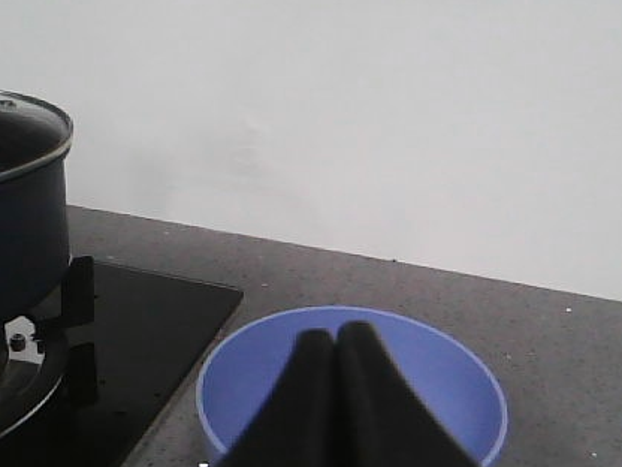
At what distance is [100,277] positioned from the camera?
57.5 cm

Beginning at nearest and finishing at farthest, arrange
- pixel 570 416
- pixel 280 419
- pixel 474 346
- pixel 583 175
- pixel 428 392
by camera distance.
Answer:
pixel 280 419, pixel 428 392, pixel 570 416, pixel 474 346, pixel 583 175

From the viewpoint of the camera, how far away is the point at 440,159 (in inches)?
23.50

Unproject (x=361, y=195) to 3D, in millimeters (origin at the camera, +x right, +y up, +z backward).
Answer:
(43, 33, -629)

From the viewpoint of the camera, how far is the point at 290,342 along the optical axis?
1.414 ft

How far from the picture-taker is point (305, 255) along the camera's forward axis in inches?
25.14

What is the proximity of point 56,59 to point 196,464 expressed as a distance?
0.401m

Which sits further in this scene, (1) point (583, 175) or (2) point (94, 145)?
(2) point (94, 145)

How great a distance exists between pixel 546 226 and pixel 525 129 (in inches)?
3.36

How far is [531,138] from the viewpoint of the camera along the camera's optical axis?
1.872 ft

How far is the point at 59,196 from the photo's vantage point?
42.1 centimetres

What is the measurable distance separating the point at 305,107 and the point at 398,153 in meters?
0.087

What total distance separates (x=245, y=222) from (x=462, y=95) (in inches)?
8.96

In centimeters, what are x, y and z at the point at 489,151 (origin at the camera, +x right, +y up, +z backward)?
(14.5, 6.6, -58.4)

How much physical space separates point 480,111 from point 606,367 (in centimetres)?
21.1

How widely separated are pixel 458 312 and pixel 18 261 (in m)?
0.322

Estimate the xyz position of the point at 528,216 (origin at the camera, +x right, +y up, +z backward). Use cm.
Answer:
(18.0, 1.4, -59.8)

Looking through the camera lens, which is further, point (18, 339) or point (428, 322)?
point (428, 322)

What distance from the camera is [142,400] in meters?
0.449

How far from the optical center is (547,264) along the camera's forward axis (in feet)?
2.008

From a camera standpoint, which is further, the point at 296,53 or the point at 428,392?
the point at 296,53

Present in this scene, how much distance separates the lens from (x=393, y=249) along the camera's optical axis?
0.643 m

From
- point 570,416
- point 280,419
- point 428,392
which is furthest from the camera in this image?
point 570,416
